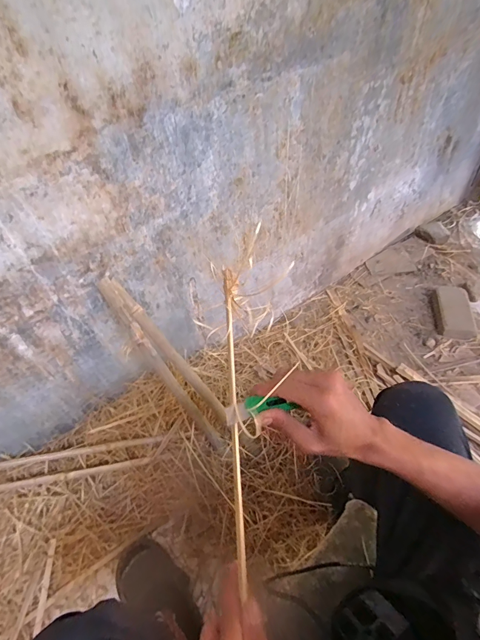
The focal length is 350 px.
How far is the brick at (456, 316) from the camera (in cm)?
122.0
